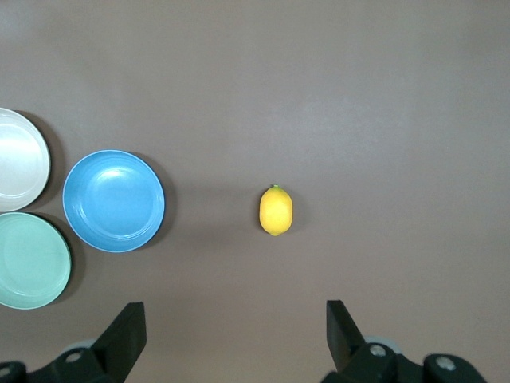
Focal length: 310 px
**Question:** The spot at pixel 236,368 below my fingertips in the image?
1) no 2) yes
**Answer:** 2) yes

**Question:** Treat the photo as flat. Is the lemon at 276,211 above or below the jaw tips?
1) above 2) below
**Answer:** 1) above

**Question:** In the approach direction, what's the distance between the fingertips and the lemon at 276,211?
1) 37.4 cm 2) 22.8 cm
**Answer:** 1) 37.4 cm

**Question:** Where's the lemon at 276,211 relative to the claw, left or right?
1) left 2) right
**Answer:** 2) right

